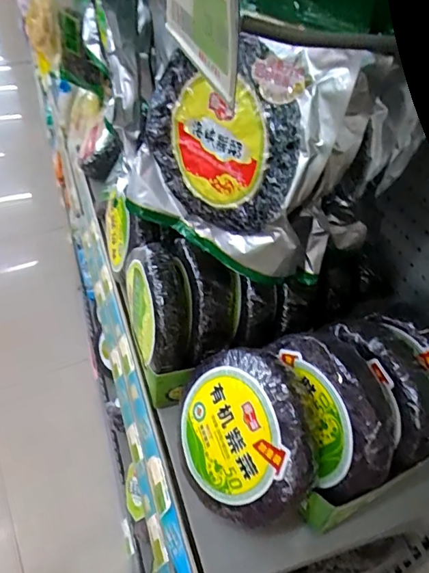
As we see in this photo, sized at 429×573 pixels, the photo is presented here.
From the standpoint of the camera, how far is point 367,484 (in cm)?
51.8

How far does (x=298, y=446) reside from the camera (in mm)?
494

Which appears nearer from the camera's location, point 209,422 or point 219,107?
point 219,107

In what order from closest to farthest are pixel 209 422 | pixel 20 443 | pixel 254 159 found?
1. pixel 254 159
2. pixel 209 422
3. pixel 20 443

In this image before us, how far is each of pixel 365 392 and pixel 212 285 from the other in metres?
0.242

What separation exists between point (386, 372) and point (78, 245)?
1.343 meters

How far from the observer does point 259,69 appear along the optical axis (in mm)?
424

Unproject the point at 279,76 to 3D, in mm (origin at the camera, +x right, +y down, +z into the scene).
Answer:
(59, -192, 417)

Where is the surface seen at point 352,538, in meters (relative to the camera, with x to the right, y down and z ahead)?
(0.176, 0.322, 0.580)

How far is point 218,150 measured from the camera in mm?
493

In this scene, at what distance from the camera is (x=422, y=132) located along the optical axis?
46.8 centimetres

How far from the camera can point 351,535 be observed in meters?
0.580

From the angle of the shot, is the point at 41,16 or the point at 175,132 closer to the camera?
the point at 175,132

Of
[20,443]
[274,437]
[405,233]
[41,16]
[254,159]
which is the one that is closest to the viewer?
[254,159]

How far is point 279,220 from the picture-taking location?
471mm

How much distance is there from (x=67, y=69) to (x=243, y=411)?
1145mm

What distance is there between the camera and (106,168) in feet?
3.545

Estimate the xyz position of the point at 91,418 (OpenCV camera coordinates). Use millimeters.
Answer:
(-573, 611, 2108)

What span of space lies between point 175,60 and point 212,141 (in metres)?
0.097

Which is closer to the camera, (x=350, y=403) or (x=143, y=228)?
(x=350, y=403)

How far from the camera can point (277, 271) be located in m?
0.521

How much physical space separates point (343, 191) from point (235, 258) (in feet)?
0.475

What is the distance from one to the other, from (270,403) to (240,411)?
47 mm
